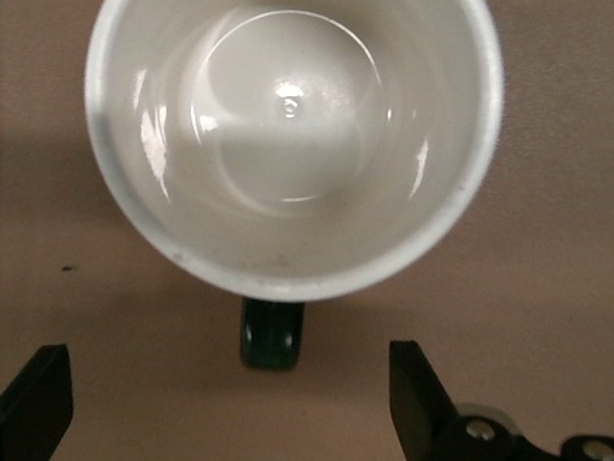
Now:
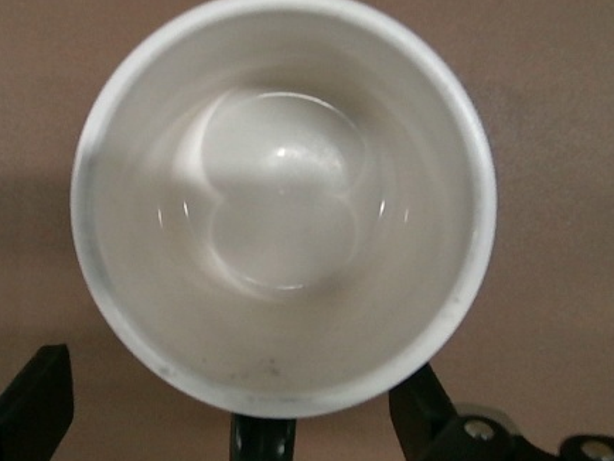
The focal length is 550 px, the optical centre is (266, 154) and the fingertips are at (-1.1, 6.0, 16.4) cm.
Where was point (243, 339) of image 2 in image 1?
[252, 242]
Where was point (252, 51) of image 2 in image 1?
out of view
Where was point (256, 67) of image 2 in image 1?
out of view
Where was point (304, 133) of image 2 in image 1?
[312, 52]
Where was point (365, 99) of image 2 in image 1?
[374, 13]
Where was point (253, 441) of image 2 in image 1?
[263, 333]
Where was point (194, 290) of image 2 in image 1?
[204, 202]
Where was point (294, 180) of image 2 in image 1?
[302, 98]
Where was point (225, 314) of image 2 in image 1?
[234, 223]
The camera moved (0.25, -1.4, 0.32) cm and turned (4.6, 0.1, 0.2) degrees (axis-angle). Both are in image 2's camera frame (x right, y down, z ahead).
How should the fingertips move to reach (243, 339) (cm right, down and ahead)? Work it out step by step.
Same point in image 1: (252, 242)
Lens distortion: small
Corrected for the turn = (252, 242) rotated by (-4.6, -0.1, -0.2) degrees = (251, 288)
Disparity in y = 288 − 339 = -51 px
Pixels from centre = 288 − 154 = 134 px
Depth = (focal length × move down − pixels from centre × move ahead) ÷ disparity = (550 × (-1.4) − 134 × 0.32) ÷ (-51) = (-770 − 42.88) ÷ (-51) = -812.88 ÷ (-51) = 15.9 cm
Right of the camera = (x − centre x) × depth ÷ focal length = (243 − 266) × 15.9 ÷ 550 = -0.7 cm
Down from the camera = (y − centre y) × depth ÷ focal length = (339 − 154) × 15.9 ÷ 550 = 5.3 cm
Offset = (right, down, depth) − fingertips = (-0.7, 5.3, 15.9) − (-1.1, 6.0, 16.4) = (0.4, -0.7, -0.5) cm
Between the fingers? yes
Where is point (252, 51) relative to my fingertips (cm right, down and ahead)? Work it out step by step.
Same point in image 1: out of view, so can't triangulate
Depth by eye ≈ 16.0 cm
Right of the camera = (x − centre x) × depth ÷ focal length = (252 − 266) × 16.0 ÷ 550 = -0.4 cm
Down from the camera = (y − centre y) × depth ÷ focal length = (51 − 154) × 16.0 ÷ 550 = -3.0 cm
Offset = (right, down, depth) − fingertips = (-0.4, -3.0, 16.0) − (-1.1, 6.0, 16.4) = (0.7, -9.0, -0.4) cm
Between the fingers? no
